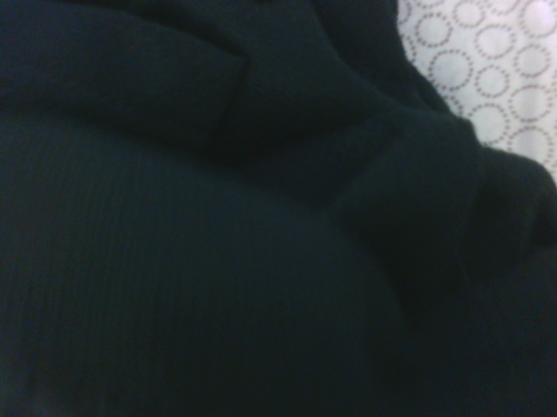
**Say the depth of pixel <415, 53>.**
22.6cm

